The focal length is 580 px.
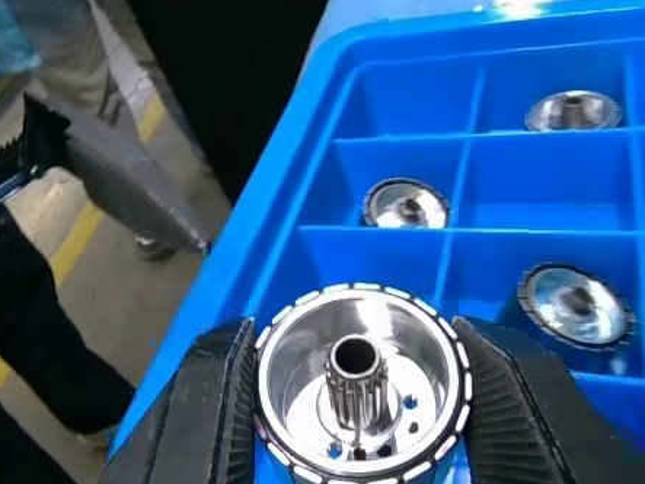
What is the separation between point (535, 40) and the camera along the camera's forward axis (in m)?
0.226

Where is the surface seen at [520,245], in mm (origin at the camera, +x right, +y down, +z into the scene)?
(61, 1, 182)

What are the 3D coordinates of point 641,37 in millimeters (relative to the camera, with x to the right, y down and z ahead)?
(113, -73, 215)

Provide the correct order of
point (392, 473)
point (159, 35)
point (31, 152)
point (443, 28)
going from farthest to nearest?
1. point (159, 35)
2. point (443, 28)
3. point (31, 152)
4. point (392, 473)

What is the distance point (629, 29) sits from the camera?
21.4cm

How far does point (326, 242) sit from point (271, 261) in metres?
0.025

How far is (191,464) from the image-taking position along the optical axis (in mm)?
62

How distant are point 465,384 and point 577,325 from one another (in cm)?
9.4

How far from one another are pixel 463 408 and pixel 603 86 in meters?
0.187

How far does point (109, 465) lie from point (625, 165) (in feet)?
0.636

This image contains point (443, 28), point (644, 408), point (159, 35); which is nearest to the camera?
point (644, 408)

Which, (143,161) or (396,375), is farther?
(143,161)

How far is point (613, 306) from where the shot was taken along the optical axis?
16.9 cm

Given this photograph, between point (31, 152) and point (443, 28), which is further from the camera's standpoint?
point (443, 28)

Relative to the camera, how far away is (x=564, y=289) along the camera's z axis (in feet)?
0.568

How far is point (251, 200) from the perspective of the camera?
19.5cm

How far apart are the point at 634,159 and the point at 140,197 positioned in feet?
0.513

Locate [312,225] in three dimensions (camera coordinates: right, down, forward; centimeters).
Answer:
(-0.4, -0.6, 21.0)

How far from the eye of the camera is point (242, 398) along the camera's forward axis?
0.261 feet

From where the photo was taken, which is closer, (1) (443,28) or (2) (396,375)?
(2) (396,375)

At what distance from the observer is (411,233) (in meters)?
0.190

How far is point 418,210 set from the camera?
0.686 feet

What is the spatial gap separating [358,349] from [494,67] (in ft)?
0.595
